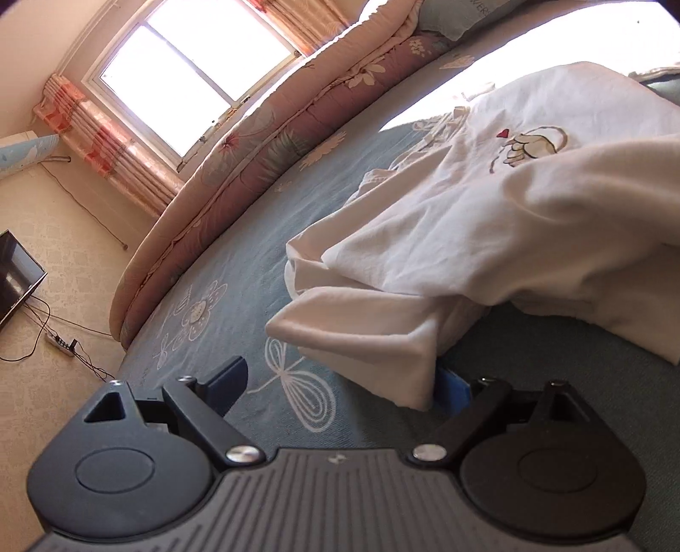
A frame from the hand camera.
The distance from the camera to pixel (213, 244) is 945 millimeters.
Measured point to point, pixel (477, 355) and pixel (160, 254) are 1141 millimeters apart.
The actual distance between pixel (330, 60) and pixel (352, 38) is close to 101 millimeters.
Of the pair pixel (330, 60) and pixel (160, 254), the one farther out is pixel (160, 254).
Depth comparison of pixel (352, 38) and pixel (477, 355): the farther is pixel (352, 38).
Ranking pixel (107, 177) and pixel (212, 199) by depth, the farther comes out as pixel (107, 177).
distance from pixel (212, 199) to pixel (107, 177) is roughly 1882 millimeters
